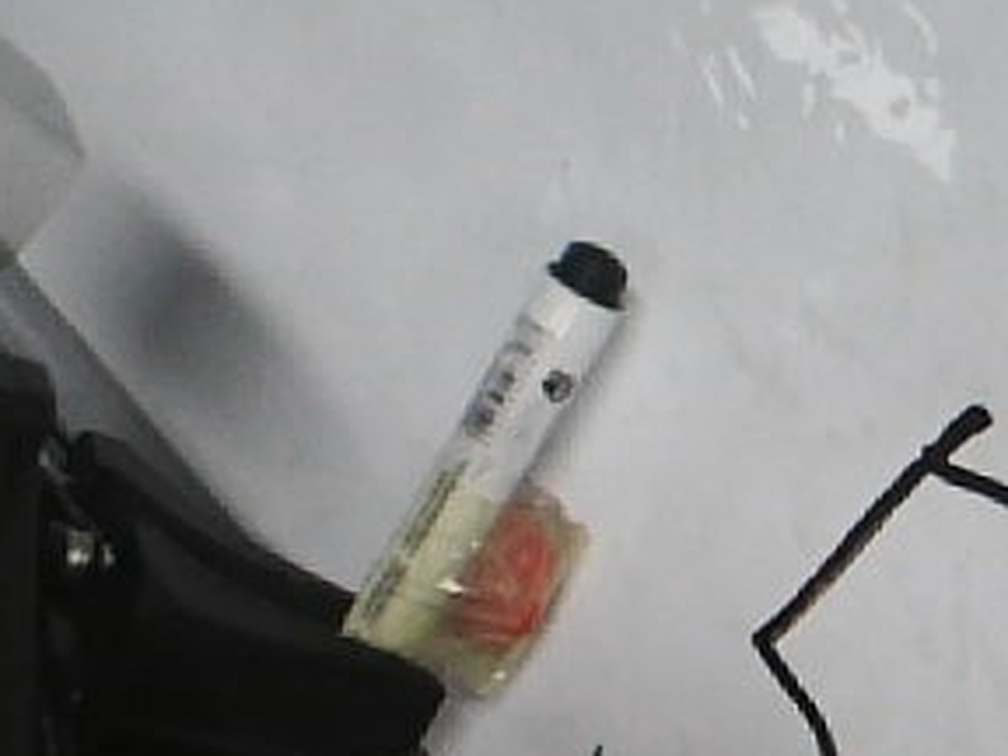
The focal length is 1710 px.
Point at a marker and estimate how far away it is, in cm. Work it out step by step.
Pixel: (456, 596)
Edge pixels: (421, 662), (621, 309)
Size in pixels = √((621 - 421)² + (662 - 309)²) = 406 px
Real size ≈ 7.8 cm
Distance = focal length × real size / size in pixels = 1710 × 7.8 / 406 = 32.9 cm
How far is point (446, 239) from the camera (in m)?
0.354
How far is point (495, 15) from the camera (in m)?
0.347
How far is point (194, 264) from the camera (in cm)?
39.5
